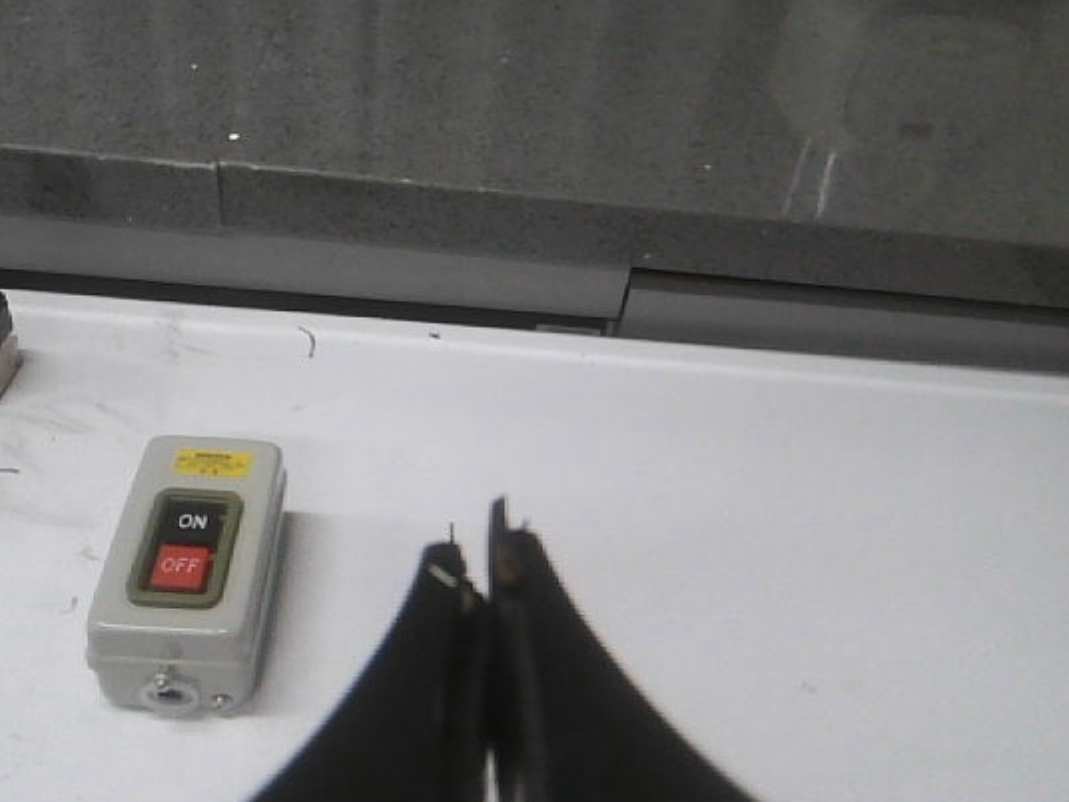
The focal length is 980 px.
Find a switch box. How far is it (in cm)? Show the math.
Position in the image: (178, 613)
Endpoints: (162, 713), (207, 437)
Span in pixels = sqrt((207 - 162)**2 + (713 - 437)**2) = 280 px
Actual span ~ 10.6 cm
Distance = focal length * actual span / span in pixels = 980 * 10.6 / 280 = 37.1 cm
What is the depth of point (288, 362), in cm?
52.6
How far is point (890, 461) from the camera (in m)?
0.52
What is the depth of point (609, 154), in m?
0.54
